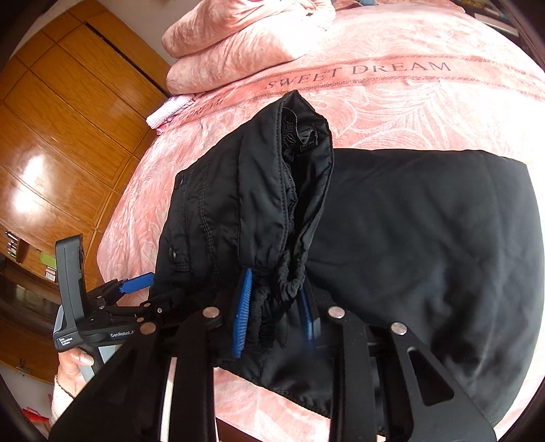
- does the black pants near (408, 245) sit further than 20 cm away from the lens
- Nope
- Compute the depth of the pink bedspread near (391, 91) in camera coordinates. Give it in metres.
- 0.239 m
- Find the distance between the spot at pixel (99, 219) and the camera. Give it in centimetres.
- 135.5 cm
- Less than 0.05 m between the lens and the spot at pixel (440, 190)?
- Nope
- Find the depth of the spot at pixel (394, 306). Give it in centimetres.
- 10.1 cm
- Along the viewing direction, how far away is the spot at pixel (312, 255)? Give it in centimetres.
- 13.7 cm
